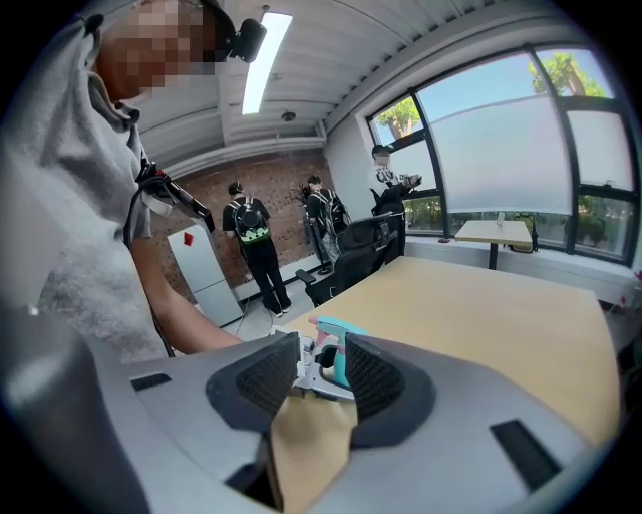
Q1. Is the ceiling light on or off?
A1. The ceiling light is on.

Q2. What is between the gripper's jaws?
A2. A teal and pink object with a grey part is between the jaws.

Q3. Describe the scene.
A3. A gripper is held over a light wooden table in a bright room with a large curved window and a brick wall. A person in a grey top stands close by on the left, and three other people stand further back. There is also a black office chair and a small table near the window.

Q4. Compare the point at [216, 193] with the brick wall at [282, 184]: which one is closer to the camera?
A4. The point at [216, 193] is nearer.

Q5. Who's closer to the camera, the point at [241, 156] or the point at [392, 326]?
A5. The point at [392, 326] is closest.

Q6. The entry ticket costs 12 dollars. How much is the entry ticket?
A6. 12 dollars.

